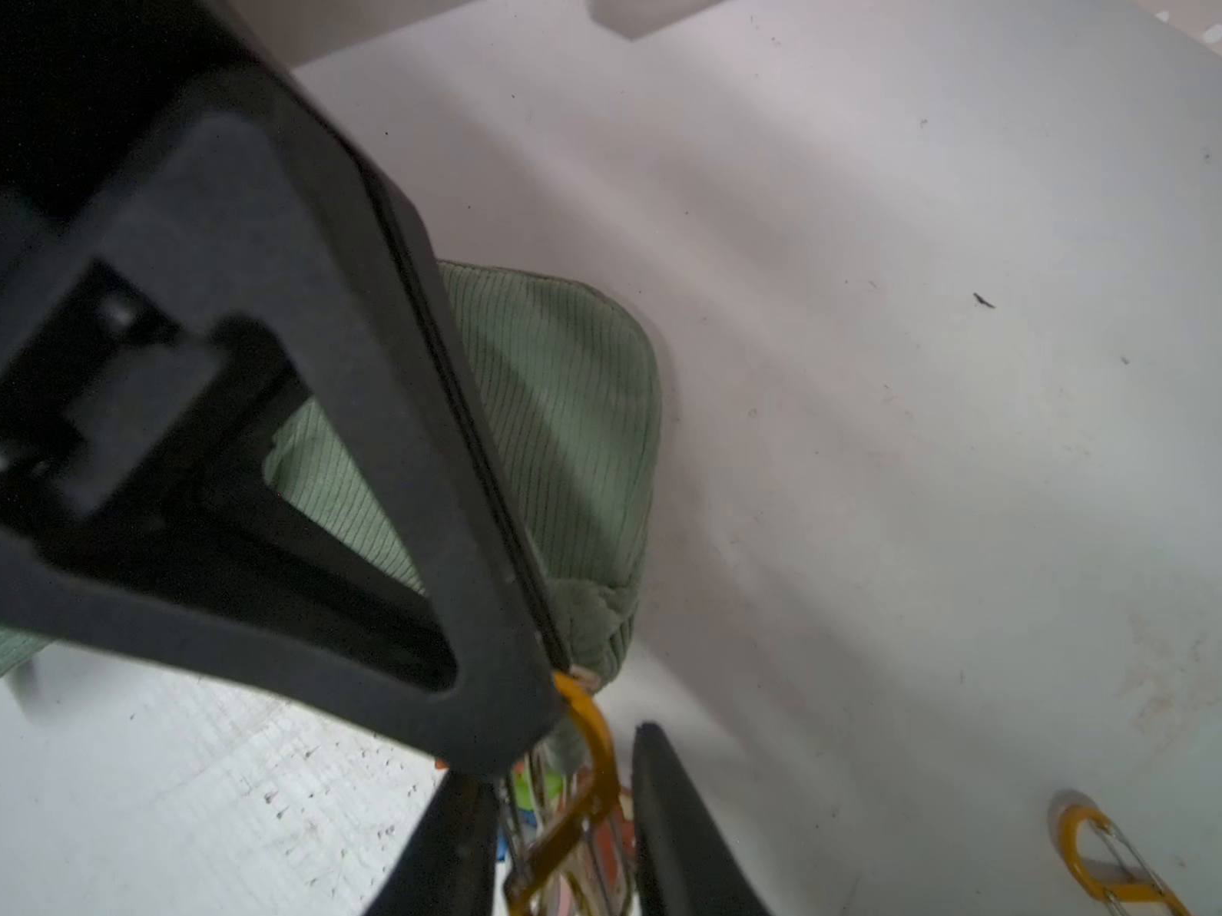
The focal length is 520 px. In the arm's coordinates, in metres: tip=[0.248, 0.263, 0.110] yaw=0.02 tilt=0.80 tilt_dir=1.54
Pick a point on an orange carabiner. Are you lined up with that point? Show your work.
Orange carabiner: at (1141, 887)
Going straight down, the gripper lands at: (551, 700)
Error right in the image ≈ 0.200 m
Error up in the image ≈ -0.054 m
Image right, in the arm's axes = (cos(yaw), sin(yaw)) = (cos(0.02), sin(0.02)) = (1.000, 0.020)
Image up, in the arm's axes = (-sin(yaw), cos(yaw)) = (-0.020, 1.000)
Move = error right × image right + error up × image up = 0.200 × (1.000, 0.020) + (-0.054) × (-0.020, 1.000) = (0.201, -0.050) m
Goal = tip + move = (0.248, 0.263) + (0.201, -0.050) = (0.449, 0.213) m
Distance to move = √(0.201² + (-0.050)²) = 0.207 m
Lined up (within 0.02 m)? 0.207 ≥ 0.02, so no
